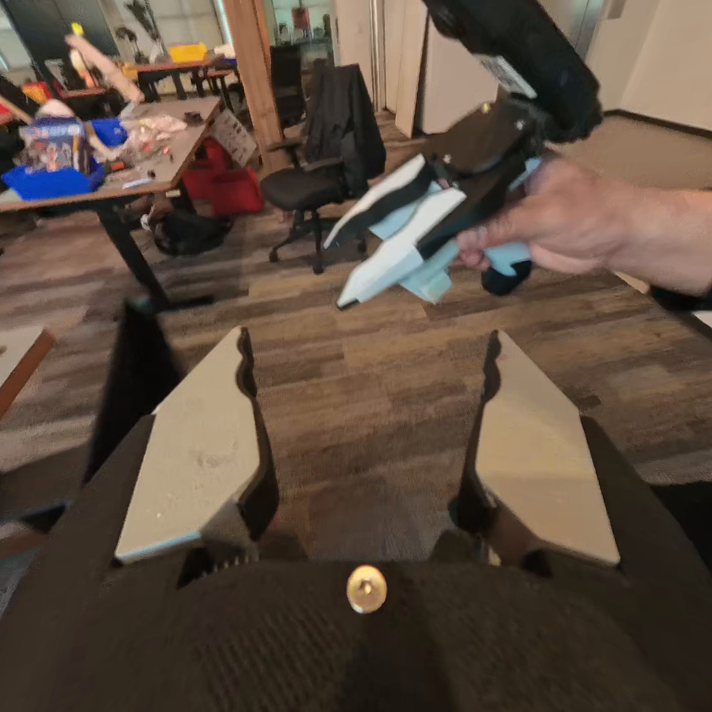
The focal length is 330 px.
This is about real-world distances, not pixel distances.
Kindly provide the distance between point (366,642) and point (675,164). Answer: 4.72 m
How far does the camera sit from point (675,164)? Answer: 3.09 m
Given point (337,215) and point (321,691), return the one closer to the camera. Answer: point (321,691)
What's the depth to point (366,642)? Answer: 0.04 m
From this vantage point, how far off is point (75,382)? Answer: 1.72 m
